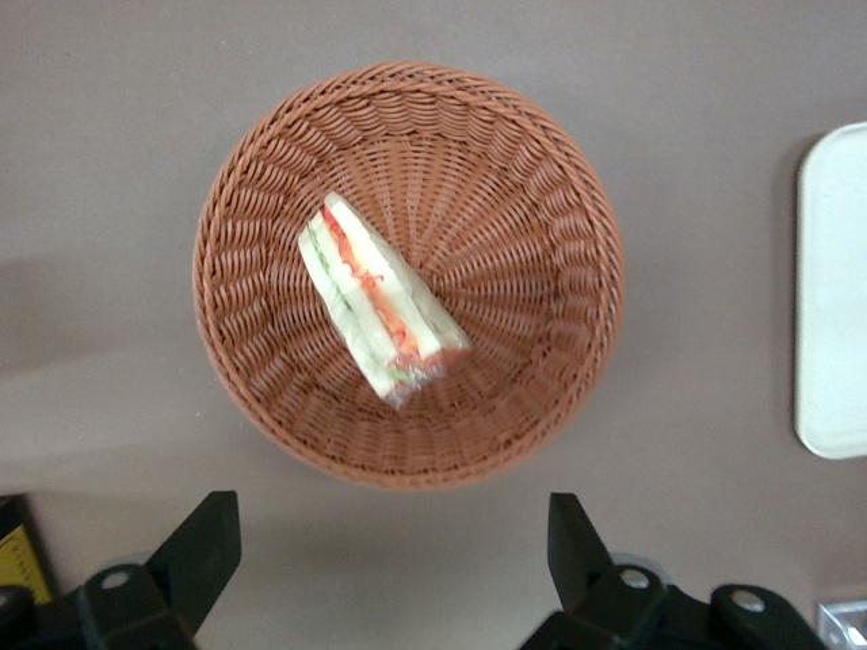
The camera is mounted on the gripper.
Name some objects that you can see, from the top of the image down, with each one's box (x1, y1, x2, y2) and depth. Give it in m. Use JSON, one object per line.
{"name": "brown wicker basket", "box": [194, 62, 622, 489], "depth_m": 0.382}
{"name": "white plastic tray", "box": [795, 122, 867, 458], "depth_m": 0.430}
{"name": "wrapped sandwich", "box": [298, 192, 470, 408], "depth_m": 0.301}

